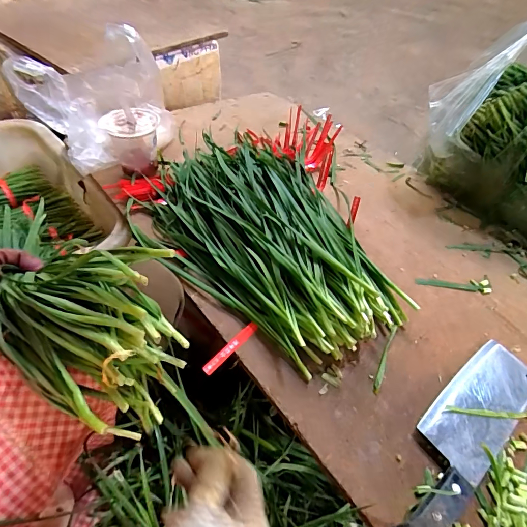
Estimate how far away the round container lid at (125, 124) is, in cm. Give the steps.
Edge pixels: (97, 124), (158, 121)
Real size ≈ 9.6 cm
Size in the image = √((158 − 97)² + (124 − 121)²) = 61 px
Focal length ≈ 360 px
Depth = focal length × real size ÷ size in the image = 360 × 9.6 ÷ 61 = 56.7 cm
